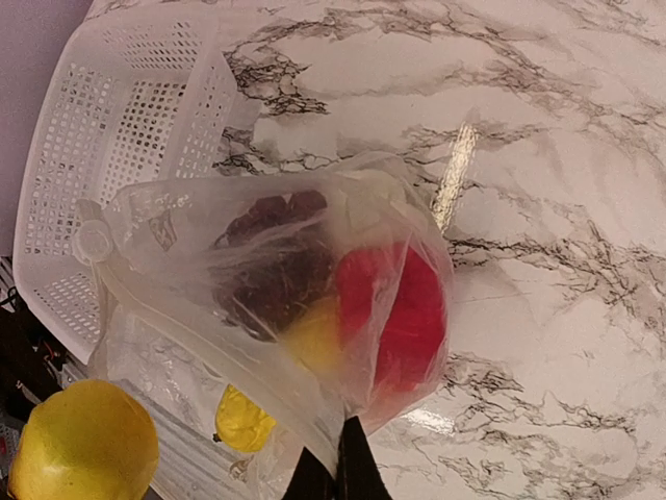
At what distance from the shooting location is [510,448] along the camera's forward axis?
0.872 feet

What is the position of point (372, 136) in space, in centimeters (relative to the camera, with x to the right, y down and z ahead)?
(4.2, -9.8, 30.7)

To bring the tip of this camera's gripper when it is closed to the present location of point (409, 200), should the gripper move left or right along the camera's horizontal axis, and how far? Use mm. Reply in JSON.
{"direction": "right", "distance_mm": 69}

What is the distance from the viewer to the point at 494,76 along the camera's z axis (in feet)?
0.889

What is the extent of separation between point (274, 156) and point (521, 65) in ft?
0.824

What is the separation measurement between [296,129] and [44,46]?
0.610 metres

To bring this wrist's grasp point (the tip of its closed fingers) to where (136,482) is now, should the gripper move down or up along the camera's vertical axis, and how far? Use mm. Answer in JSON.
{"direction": "down", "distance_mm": 21}

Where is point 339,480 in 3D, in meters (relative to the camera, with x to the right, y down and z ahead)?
(0.003, 0.049, 0.065)

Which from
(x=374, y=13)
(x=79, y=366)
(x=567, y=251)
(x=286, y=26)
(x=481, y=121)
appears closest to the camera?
(x=567, y=251)

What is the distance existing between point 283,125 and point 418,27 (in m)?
0.164

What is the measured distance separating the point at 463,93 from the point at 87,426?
1.098 ft

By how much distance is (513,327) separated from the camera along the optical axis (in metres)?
0.270

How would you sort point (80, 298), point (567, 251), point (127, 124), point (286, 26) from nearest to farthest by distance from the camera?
1. point (567, 251)
2. point (286, 26)
3. point (80, 298)
4. point (127, 124)

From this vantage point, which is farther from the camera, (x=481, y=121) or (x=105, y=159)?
(x=105, y=159)

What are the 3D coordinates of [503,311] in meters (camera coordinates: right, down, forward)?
(0.150, 0.054, 0.273)

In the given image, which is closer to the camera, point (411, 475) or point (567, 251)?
point (567, 251)

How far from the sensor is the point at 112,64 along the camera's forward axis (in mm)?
366

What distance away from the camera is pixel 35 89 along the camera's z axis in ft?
1.624

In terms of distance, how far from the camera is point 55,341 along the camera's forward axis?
1.506ft

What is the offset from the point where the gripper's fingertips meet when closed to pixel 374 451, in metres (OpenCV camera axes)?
(0.047, 0.144, 0.213)

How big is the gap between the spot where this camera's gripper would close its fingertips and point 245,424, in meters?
0.123

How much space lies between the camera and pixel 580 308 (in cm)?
25.0

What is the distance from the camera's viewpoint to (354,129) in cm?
31.2

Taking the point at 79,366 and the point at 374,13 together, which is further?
the point at 79,366

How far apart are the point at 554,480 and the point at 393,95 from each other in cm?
40.2

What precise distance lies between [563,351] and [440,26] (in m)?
0.315

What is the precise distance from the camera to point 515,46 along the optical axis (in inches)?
10.35
